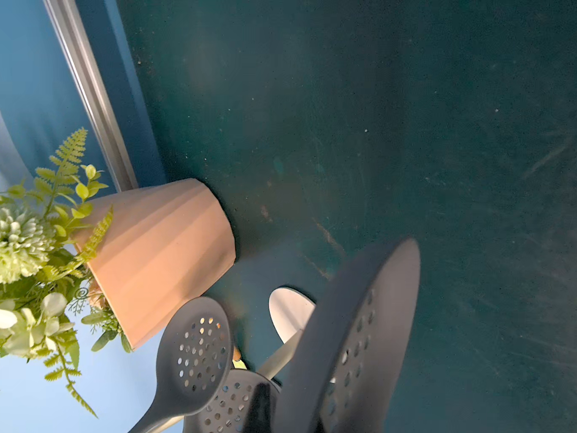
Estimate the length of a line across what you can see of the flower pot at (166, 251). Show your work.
Physical size ≈ 18.0 cm
Edges: (98, 282), (224, 214)
Size in the image = √((224 - 98)² + (282 - 214)²) = 143 px
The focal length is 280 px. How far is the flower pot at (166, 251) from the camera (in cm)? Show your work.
Depth = focal length × physical size / size in the image = 280 × 18.0 / 143 = 35.2 cm
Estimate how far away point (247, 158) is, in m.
0.328
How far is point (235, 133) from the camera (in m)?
0.325
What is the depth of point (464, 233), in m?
0.187
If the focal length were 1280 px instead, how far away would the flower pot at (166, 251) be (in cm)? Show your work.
Depth = focal length × physical size / size in the image = 1280 × 18.0 / 143 = 161.1 cm
